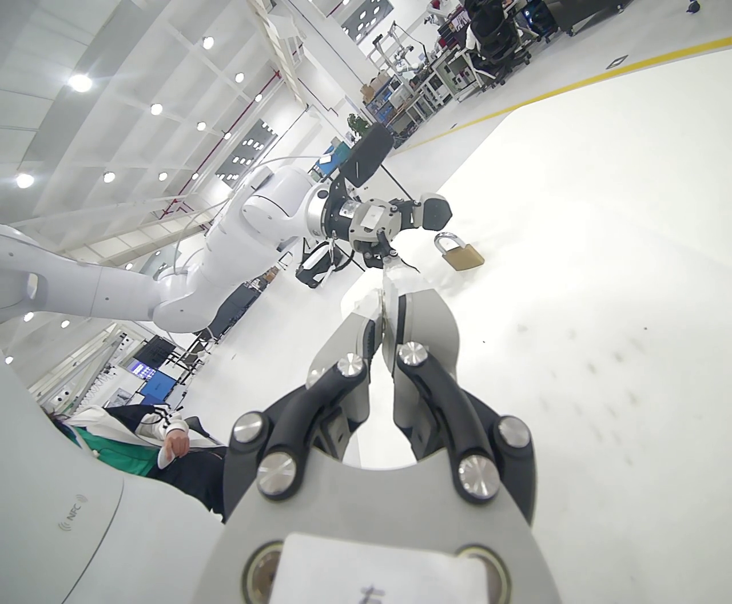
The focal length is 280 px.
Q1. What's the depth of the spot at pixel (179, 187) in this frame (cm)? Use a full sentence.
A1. From the viewpoint of this photo, the spot at pixel (179, 187) is 572.2 centimeters away.

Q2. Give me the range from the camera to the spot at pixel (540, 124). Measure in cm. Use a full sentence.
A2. The spot at pixel (540, 124) has a depth from the camera of 46.1 centimeters.

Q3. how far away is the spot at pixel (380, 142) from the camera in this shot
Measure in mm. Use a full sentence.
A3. In this image, the depth of the spot at pixel (380, 142) is roughly 292 millimeters.

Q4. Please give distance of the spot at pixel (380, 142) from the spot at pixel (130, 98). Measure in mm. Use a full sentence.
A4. Measured in 3D, the distance from the spot at pixel (380, 142) to the spot at pixel (130, 98) is 5075 millimeters.

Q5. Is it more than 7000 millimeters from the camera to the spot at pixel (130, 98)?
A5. No

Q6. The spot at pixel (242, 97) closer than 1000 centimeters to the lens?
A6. Yes

